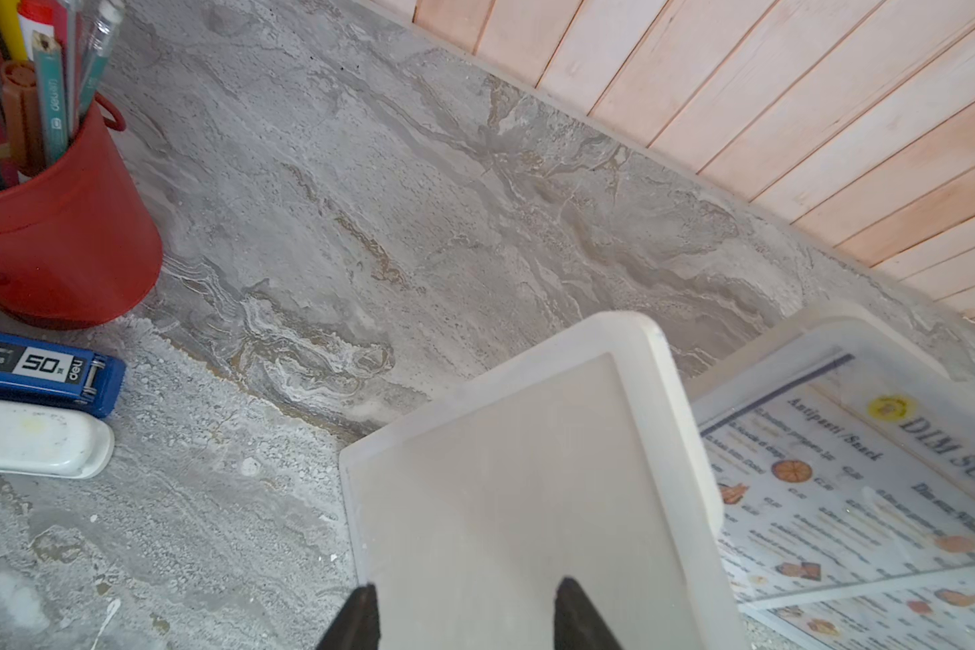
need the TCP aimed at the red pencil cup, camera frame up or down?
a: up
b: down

a

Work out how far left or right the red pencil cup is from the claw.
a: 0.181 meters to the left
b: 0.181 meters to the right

a

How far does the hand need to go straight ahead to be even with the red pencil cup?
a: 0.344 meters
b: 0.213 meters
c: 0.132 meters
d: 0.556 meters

c

